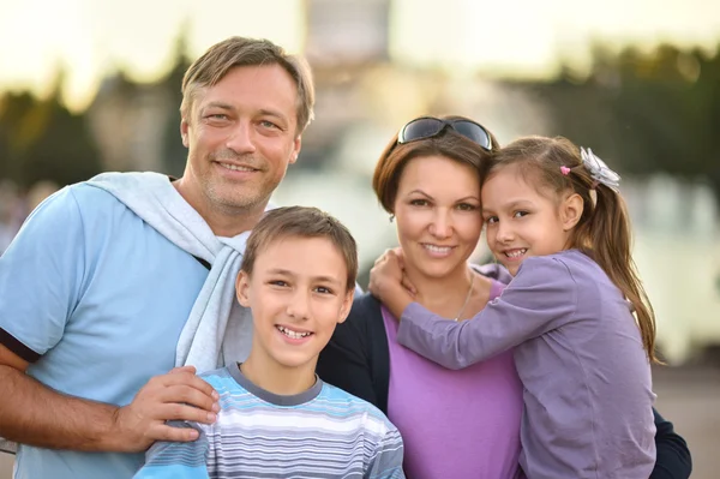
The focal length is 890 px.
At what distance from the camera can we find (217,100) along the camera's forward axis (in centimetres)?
309

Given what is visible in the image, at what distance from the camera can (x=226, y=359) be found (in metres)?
2.92

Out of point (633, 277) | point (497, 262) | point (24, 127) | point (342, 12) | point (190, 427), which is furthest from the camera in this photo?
point (342, 12)

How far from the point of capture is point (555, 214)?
3.05 metres

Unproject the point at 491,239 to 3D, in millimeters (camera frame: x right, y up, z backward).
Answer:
(454, 0, -3059)

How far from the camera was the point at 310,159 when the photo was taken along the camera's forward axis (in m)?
23.3

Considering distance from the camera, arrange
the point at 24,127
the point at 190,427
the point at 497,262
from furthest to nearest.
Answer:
the point at 24,127
the point at 497,262
the point at 190,427

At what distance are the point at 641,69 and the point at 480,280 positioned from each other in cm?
1594

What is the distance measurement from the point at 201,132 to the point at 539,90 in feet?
56.7

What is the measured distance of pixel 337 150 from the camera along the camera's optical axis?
982 inches

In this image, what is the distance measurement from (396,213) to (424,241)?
0.17 metres

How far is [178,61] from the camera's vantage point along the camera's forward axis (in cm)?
2100

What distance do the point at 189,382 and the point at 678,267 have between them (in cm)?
1505

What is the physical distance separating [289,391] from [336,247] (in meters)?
0.46

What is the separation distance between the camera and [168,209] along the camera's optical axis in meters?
2.98

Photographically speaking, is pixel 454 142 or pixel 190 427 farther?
pixel 454 142

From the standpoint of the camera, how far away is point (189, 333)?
9.20 ft

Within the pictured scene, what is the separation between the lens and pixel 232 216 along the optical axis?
3.09 metres

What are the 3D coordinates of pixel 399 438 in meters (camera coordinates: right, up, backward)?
(0.12, -0.60, -2.69)

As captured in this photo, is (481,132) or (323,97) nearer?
(481,132)

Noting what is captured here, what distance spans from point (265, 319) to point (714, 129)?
16840 millimetres

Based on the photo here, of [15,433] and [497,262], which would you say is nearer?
[15,433]

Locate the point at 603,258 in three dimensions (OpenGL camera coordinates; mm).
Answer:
(835, -66, -3043)
